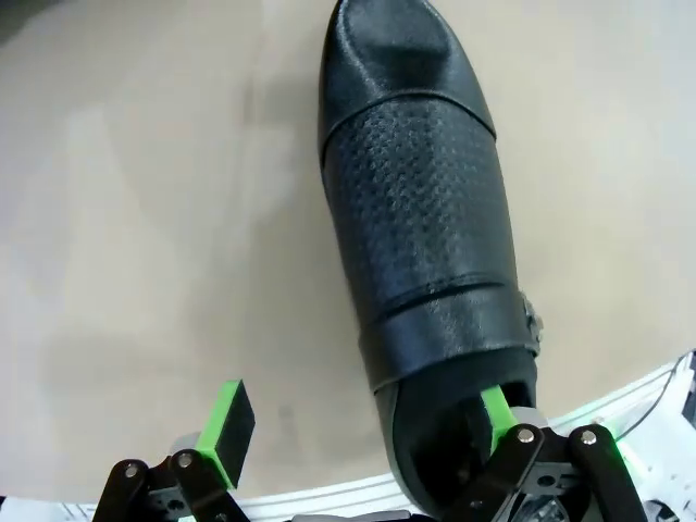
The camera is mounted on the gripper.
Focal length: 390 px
How far into the scene is the spot at pixel x=681, y=193, counting from the camera? Reply in plain English.
Roughly 9.0 inches from the viewpoint.
Could you estimate how far the spot at pixel x=160, y=157 is from the camera? Reply in plain English.
The depth is 6.8 inches.
Need depth of the spot at pixel x=284, y=376 from the camera. Reply in plain English.
Roughly 8.7 inches from the viewpoint.
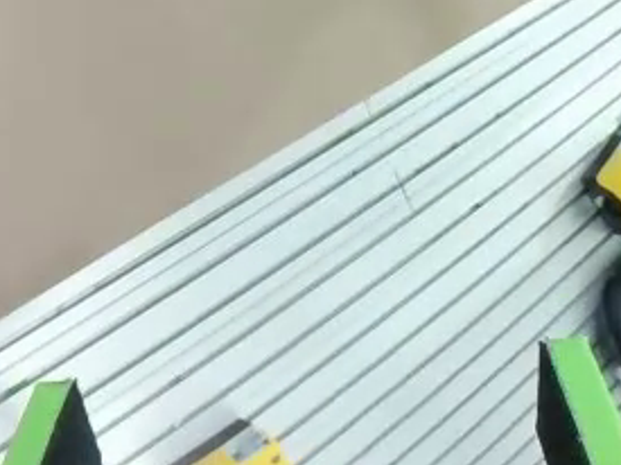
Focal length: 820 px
How far into the scene is the spot at pixel x=281, y=197, counting from the camera? Reply in plain English.
Roughly 24.6 inches from the viewpoint.
Could you estimate how far the spot at pixel x=534, y=32 is from the camera? Reply in plain English.
The depth is 29.4 inches.
Need depth of the spot at pixel x=613, y=357 from the camera. Reply in plain English.
Roughly 32.5 inches from the viewpoint.
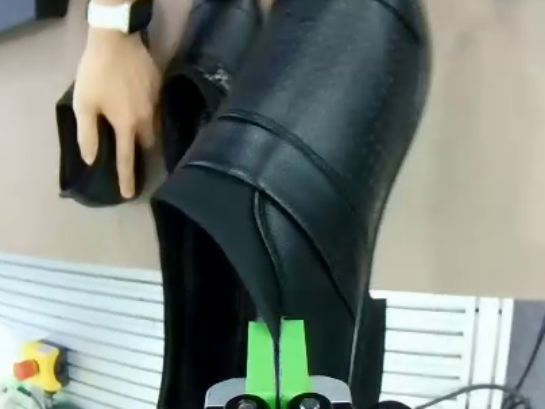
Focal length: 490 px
How far into the scene is the spot at pixel x=115, y=307, counting from the camera? Reply in plain English.
Roughly 31.5 inches from the viewpoint.
Could you estimate how far the spot at pixel x=142, y=139 is from the camera? Reply in plain English.
The depth is 20.3 inches.
Need depth of the spot at pixel x=324, y=232 from the camera. Reply in plain English.
Roughly 6.0 inches from the viewpoint.
